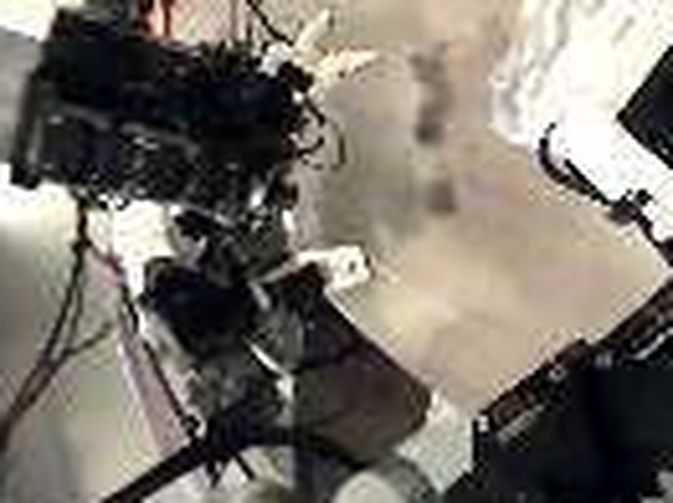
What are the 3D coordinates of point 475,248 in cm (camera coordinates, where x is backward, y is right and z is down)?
(-33.1, 12.1, 0.1)

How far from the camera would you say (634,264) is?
0.725 ft

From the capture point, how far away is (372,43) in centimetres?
36.7

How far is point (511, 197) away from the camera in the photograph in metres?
0.288

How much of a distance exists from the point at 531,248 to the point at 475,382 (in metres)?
0.162

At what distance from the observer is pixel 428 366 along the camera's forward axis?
1.384ft

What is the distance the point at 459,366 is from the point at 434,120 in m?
0.247

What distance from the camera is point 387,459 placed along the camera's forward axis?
45.1 centimetres

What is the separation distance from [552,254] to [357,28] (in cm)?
31.0

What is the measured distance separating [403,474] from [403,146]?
0.364 meters

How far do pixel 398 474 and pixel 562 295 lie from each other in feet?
0.935

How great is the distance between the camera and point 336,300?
0.536 metres

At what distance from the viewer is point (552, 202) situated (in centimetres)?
26.0

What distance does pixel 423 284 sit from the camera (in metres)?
0.394

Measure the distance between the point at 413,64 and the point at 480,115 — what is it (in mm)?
92

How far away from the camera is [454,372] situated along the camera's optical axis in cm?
39.4

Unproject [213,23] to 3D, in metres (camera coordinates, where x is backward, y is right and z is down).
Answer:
(-0.715, -0.278, -0.450)

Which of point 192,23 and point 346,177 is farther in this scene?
point 192,23

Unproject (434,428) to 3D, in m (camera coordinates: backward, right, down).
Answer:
(-0.480, 0.113, 0.230)
